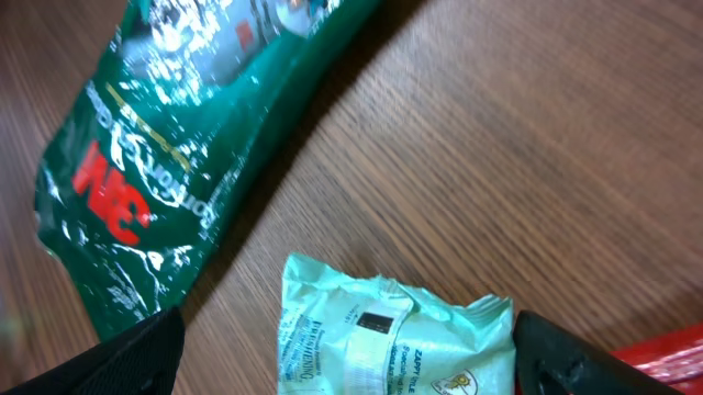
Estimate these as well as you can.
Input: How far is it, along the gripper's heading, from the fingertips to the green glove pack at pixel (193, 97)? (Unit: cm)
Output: 8.8 centimeters.
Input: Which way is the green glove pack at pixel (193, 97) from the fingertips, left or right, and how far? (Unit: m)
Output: 0.069 meters left.
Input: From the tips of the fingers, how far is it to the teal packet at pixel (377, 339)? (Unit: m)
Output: 0.009 meters.
